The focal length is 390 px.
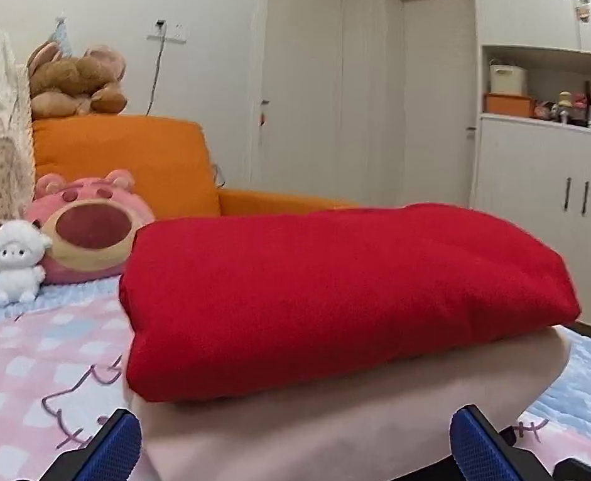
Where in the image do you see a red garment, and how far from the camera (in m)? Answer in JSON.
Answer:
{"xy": [339, 297], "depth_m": 0.182}

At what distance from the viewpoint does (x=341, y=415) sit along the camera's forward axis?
18.3cm

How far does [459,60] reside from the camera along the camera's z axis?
201.3 cm

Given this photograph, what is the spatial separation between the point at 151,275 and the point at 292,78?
6.568ft

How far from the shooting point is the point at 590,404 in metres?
0.310

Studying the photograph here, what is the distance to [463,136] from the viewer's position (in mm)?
2074

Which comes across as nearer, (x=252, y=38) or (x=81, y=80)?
(x=81, y=80)

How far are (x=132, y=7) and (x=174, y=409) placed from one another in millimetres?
1494

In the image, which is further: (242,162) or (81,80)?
(242,162)

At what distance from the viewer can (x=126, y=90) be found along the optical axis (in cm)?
123.6

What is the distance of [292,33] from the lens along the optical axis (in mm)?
1940

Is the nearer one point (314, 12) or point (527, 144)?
point (527, 144)

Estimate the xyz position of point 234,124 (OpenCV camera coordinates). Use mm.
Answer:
(-258, -509, 1627)

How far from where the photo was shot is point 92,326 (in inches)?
18.79

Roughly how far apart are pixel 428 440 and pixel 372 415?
0.046m

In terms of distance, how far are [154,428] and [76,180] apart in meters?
0.822

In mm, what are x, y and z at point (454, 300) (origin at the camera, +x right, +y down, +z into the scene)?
(85, 30, 194)

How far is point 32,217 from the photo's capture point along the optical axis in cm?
69.4

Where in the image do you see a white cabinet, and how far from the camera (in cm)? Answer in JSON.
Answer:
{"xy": [578, 166], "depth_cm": 125.8}
